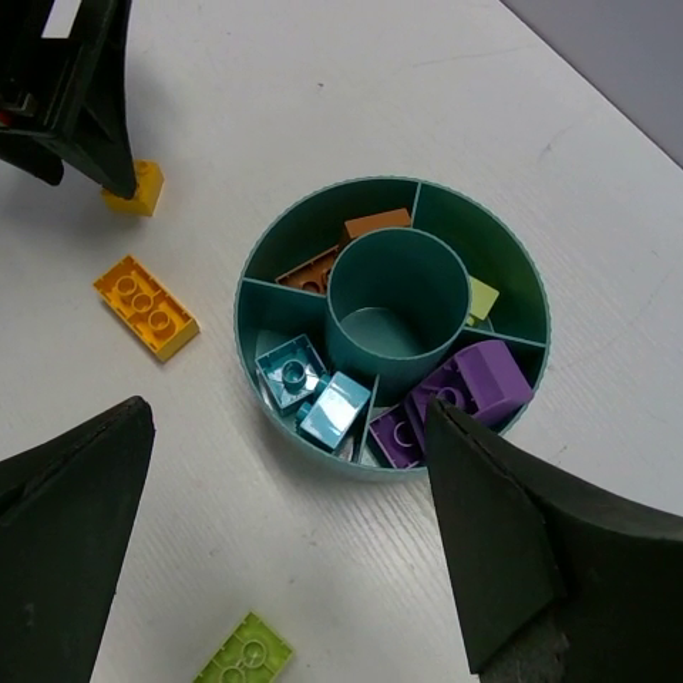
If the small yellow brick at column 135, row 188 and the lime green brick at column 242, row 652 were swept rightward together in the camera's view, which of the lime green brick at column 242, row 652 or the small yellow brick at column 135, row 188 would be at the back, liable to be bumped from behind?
the small yellow brick
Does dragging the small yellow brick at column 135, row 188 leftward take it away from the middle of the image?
yes
